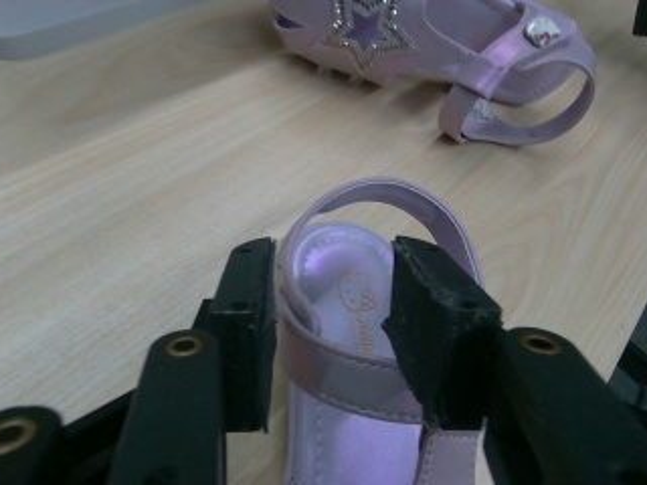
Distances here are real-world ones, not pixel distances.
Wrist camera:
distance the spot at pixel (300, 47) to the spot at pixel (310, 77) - 22 millimeters.
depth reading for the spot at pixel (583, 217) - 251 millimeters.
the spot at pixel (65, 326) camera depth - 143 millimeters.
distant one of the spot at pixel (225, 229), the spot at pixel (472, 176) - The spot at pixel (472, 176).
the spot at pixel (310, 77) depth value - 243 millimeters.
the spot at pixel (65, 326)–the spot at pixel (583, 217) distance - 259 millimeters.
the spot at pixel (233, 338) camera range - 72 millimeters.
